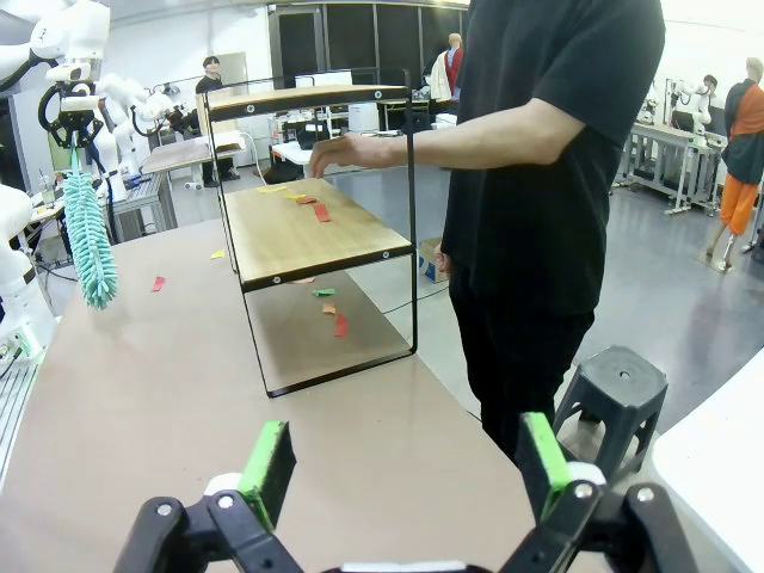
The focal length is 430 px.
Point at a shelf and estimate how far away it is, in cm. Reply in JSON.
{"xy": [313, 239], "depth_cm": 53.6}
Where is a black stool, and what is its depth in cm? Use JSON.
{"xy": [621, 382], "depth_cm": 106.9}
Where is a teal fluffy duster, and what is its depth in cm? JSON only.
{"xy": [90, 245], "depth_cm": 64.5}
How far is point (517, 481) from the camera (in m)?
0.389
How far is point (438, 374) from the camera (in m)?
1.801
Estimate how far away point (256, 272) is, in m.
0.462
